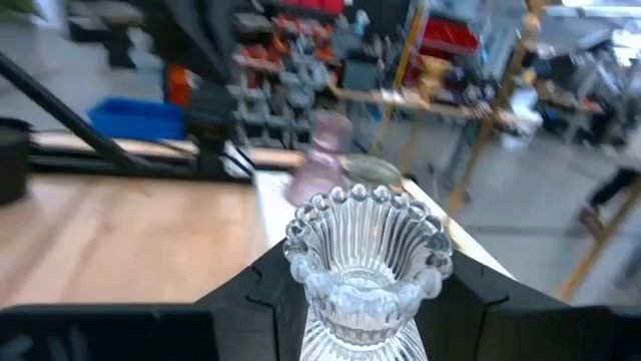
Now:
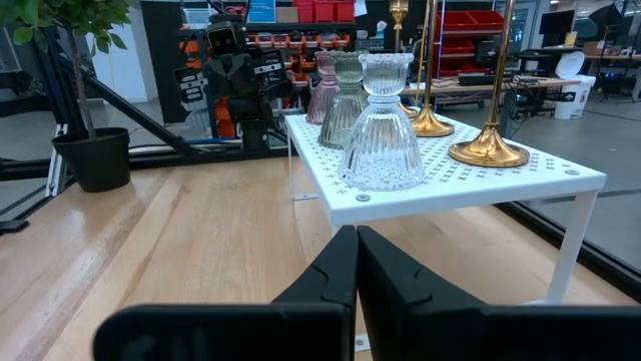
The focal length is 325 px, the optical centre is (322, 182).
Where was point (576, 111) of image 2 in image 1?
[519, 144]
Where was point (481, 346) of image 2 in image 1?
on the gripper
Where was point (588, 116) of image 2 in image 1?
[528, 150]
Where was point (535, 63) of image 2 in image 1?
[494, 91]
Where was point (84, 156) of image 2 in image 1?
out of view
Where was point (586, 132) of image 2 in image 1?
[524, 166]
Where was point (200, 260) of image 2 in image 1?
out of view
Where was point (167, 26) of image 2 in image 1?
out of view
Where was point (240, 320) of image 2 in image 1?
on the gripper
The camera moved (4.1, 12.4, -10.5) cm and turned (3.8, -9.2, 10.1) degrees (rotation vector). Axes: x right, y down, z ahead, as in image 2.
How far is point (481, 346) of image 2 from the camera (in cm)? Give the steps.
In image 1: it moves with the camera, so can't triangulate
Depth ≈ 3.6 cm
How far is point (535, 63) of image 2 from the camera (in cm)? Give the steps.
In image 1: (494, 91)
Lens distortion: small
Corrected for the turn = (494, 91) rotated by (-3.8, 9.2, -10.1) degrees = (544, 70)
Parallax in x = 544 − 535 = 9 px, too small to triangulate
Depth ≈ 424.9 cm
